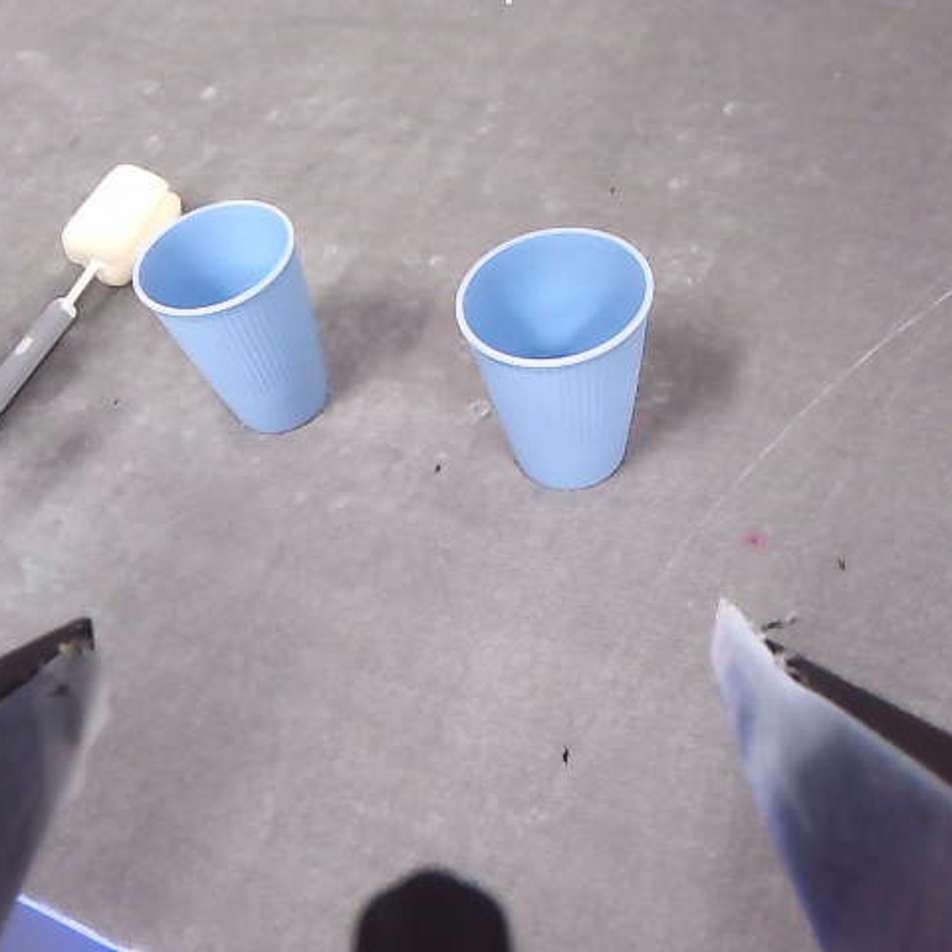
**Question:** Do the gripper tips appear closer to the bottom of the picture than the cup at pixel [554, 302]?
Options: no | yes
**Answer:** yes

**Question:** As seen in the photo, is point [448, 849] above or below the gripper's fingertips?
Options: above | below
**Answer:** below

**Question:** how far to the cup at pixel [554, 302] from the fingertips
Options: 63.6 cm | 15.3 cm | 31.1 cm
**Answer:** 31.1 cm

